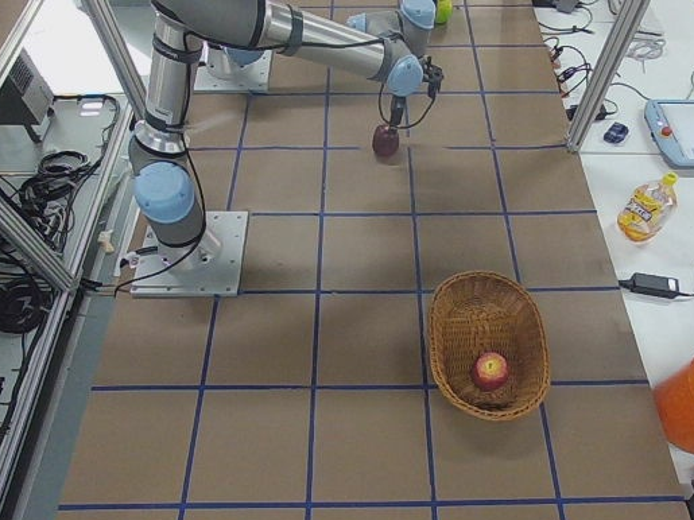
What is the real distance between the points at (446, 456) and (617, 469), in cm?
33.3
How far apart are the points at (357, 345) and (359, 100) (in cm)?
83.2
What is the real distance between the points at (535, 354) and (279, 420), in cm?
55.0
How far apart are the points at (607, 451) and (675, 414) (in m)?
0.166
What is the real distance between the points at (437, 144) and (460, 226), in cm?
30.9
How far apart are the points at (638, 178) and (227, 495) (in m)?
1.395
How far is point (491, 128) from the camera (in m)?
1.456
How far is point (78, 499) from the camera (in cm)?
95.1
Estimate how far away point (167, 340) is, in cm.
112.1
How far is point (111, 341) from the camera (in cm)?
111.9
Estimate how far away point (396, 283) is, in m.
1.194
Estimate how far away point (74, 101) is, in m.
2.525
